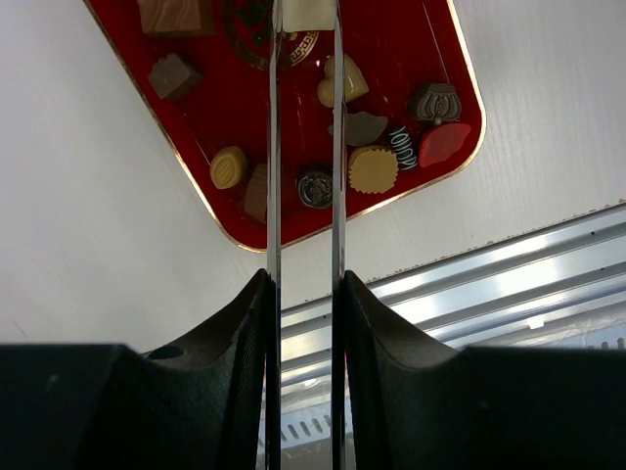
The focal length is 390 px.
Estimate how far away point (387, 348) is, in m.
0.079
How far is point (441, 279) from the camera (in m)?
0.269
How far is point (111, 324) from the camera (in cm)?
29.5
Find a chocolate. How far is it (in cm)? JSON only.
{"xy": [172, 77], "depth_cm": 20.4}
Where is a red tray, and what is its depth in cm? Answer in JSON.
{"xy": [405, 44], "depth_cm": 21.2}
